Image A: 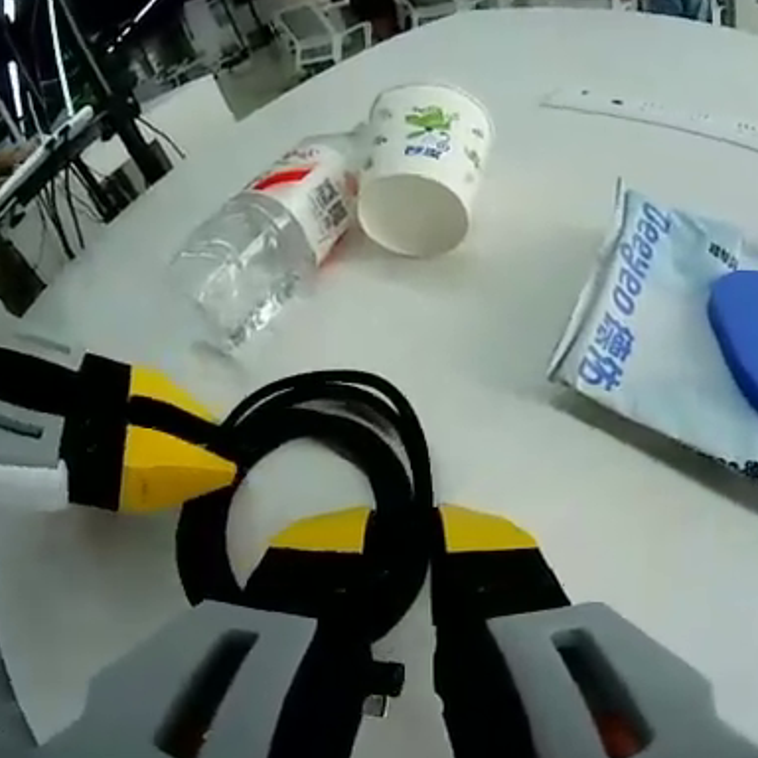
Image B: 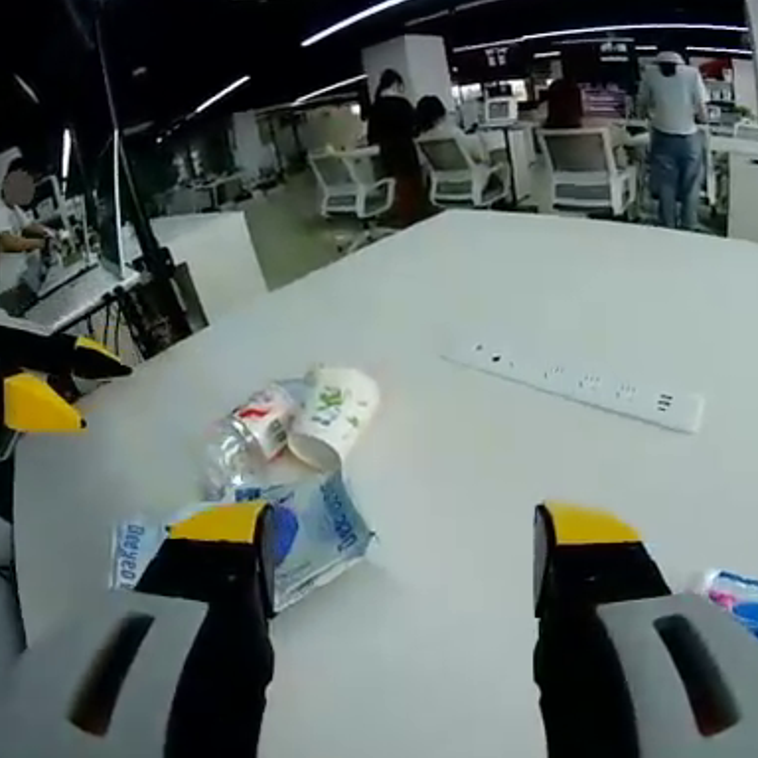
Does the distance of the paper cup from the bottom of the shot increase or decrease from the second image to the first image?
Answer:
increase
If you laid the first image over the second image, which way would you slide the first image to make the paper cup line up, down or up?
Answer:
down
